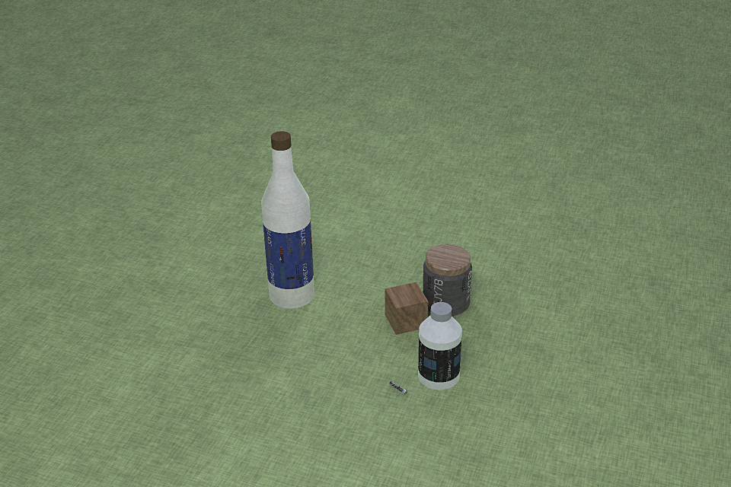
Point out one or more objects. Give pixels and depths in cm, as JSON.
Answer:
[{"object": "jar", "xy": [448, 277], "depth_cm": 157.7}]

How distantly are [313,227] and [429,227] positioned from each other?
0.213 meters

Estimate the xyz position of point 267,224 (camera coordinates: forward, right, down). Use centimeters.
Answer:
(156.7, -15.3, -2.9)

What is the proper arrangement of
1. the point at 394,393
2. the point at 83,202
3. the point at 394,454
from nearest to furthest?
the point at 394,454, the point at 394,393, the point at 83,202

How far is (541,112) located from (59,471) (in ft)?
4.301

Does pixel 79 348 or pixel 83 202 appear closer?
pixel 79 348

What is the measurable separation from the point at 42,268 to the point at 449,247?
715mm

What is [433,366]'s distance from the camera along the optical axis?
1459 millimetres

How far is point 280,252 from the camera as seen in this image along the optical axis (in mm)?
1584

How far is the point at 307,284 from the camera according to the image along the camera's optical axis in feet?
5.368

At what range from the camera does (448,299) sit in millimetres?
1597

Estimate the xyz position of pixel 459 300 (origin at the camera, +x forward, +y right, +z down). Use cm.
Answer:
(160.3, 15.1, 9.1)

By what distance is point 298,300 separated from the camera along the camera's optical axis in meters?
1.642

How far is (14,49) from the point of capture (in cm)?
253.1

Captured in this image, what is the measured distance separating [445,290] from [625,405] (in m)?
0.327

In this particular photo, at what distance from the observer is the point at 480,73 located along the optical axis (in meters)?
2.374

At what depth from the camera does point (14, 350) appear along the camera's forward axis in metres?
1.571

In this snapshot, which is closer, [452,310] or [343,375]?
[343,375]
